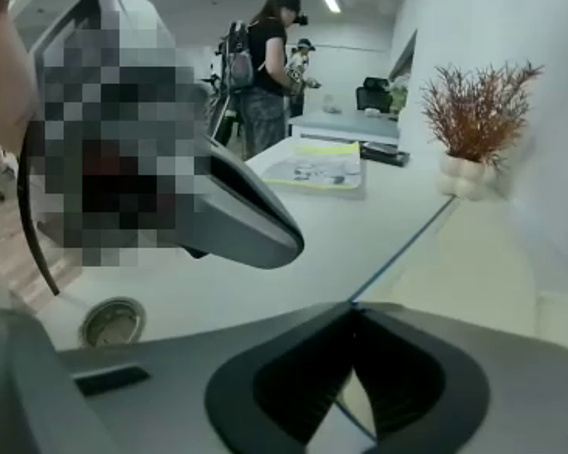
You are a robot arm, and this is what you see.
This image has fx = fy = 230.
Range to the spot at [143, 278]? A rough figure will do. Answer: approx. 26 cm
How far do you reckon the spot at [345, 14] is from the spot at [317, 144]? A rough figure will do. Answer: approx. 526 cm
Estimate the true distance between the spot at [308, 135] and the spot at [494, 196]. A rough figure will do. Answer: approx. 101 cm
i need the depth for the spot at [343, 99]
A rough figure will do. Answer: approx. 455 cm
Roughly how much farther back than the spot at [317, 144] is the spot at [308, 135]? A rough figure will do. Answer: approx. 59 cm
